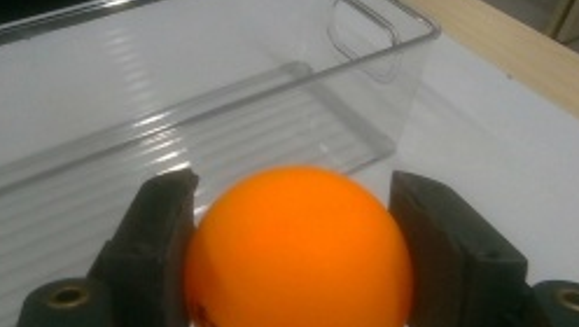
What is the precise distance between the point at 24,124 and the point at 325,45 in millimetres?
174

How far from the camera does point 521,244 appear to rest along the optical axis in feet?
0.795

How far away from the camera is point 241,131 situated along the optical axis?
7.72 inches

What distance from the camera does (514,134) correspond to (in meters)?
0.296

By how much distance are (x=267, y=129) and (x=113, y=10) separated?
3.92 inches

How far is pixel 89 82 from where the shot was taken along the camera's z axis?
25.2cm

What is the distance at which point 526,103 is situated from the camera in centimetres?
31.8

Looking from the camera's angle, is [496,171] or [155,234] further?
[496,171]

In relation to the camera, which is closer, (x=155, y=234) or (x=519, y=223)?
(x=155, y=234)

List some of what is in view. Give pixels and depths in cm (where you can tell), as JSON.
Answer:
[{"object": "orange ball", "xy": [297, 279], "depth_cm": 7.5}, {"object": "bin", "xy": [43, 164]}]

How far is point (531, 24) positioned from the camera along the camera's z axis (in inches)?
67.63

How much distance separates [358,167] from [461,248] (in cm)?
19.5

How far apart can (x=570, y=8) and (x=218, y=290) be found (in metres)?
1.750

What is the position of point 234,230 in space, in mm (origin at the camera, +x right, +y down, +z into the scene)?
(-9, 11, 81)

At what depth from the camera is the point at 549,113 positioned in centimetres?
31.3

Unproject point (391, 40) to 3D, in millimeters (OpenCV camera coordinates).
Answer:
(51, -62, 264)

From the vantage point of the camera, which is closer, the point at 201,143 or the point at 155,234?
the point at 155,234

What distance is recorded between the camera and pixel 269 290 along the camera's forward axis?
0.075 metres
